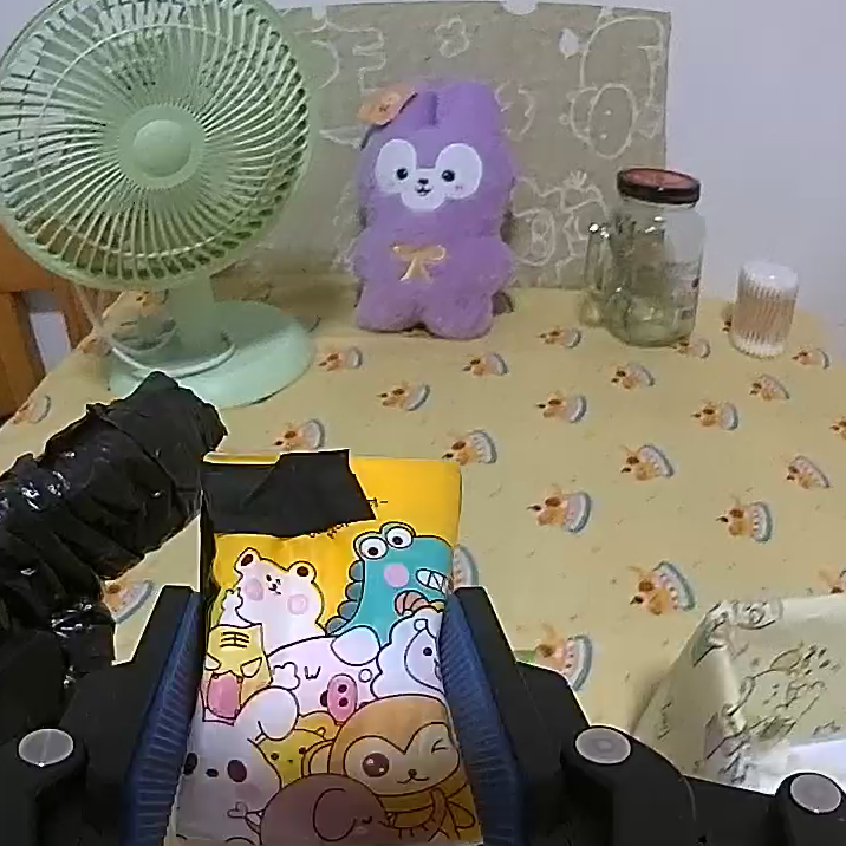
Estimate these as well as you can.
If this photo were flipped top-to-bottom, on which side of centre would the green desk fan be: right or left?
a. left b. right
a

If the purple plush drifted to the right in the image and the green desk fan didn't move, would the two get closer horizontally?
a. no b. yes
a

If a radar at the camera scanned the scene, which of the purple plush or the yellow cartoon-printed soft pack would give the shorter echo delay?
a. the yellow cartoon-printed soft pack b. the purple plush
a

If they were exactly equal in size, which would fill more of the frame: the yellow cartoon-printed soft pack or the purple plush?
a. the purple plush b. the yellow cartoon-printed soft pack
b

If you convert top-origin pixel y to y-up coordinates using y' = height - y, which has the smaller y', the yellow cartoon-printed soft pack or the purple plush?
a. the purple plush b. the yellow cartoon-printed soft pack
b

